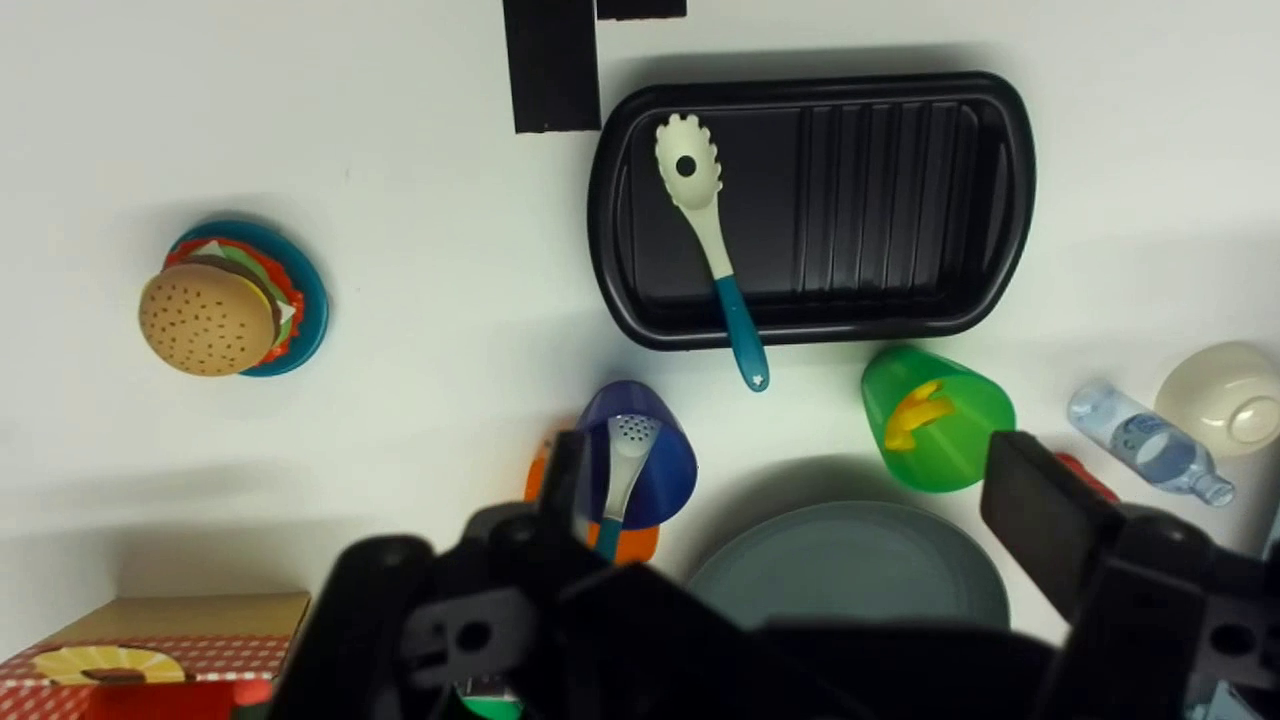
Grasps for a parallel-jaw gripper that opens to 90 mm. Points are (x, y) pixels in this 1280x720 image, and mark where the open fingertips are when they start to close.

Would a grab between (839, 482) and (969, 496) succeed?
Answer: No

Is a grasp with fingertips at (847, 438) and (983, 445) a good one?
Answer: Yes

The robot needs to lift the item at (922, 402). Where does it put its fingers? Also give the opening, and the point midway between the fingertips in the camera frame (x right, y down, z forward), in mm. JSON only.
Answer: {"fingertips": [[858, 443], [972, 351]], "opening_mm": 90, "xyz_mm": [171, 23, 464]}

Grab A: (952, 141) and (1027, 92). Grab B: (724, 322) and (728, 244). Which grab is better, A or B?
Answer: A

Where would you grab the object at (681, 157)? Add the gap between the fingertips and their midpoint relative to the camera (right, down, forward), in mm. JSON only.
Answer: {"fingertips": [[797, 348], [799, 293]], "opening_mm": 37, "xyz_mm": [99, -26, 467]}

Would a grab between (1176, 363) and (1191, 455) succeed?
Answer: No

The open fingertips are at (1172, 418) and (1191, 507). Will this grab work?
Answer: Yes

